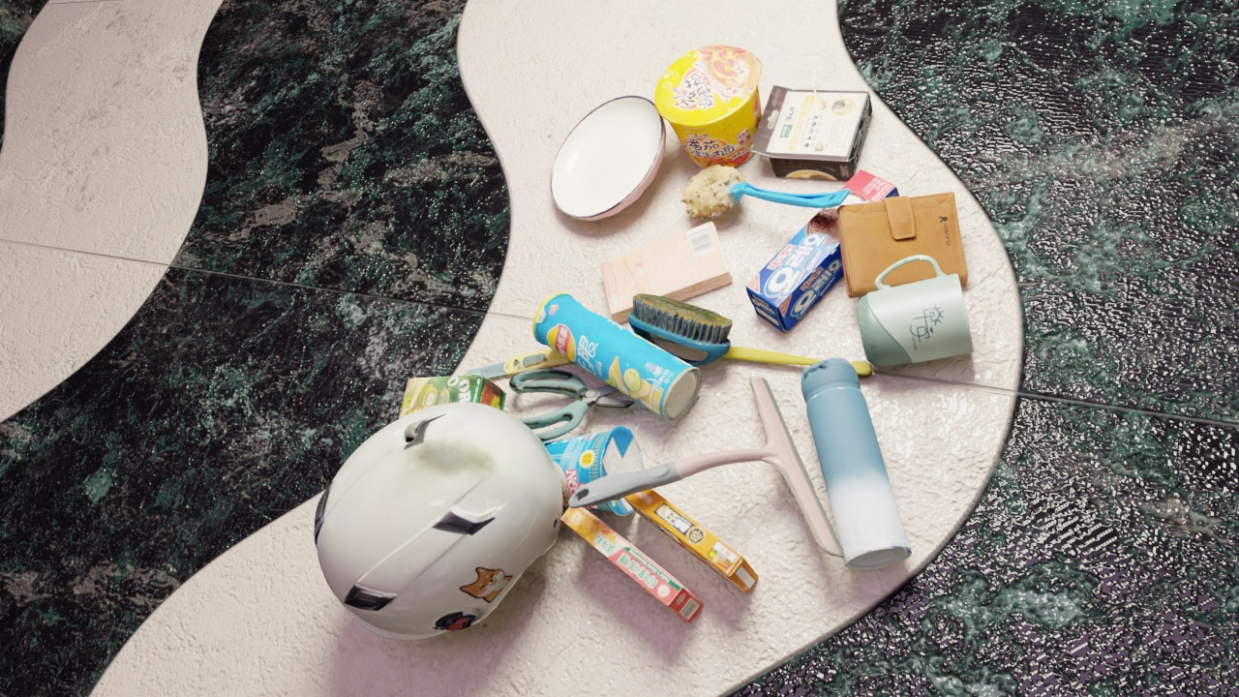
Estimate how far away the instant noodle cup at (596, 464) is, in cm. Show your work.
Edge pixels: (549, 454), (642, 455)
Physical size across the view ≈ 10.4 cm
Size in the image = √((642 - 549)² + (455 - 454)²) = 93 px
Focal length ≈ 890 px
Distance from the camera = focal length × physical size / size in the image = 890 × 10.4 / 93 = 99.5 cm
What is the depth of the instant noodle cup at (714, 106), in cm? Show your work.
Edge pixels: (705, 46), (705, 167)
Physical size across the view ≈ 15.9 cm
Size in the image = 167 - 46 = 121 px
Distance from the camera = focal length × physical size / size in the image = 890 × 15.9 / 121 = 117.0 cm
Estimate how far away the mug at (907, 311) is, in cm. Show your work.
Edge pixels: (857, 319), (964, 300)
Physical size across the view ≈ 11.5 cm
Size in the image = √((964 - 857)² + (319 - 300)²) = 109 px
Distance from the camera = focal length × physical size / size in the image = 890 × 11.5 / 109 = 93.9 cm
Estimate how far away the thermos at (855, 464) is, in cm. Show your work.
Edge pixels: (820, 360), (882, 567)
Physical size across the view ≈ 21.9 cm
Size in the image = √((882 - 820)² + (567 - 360)²) = 216 px
Distance from the camera = focal length × physical size / size in the image = 890 × 21.9 / 216 = 90.2 cm
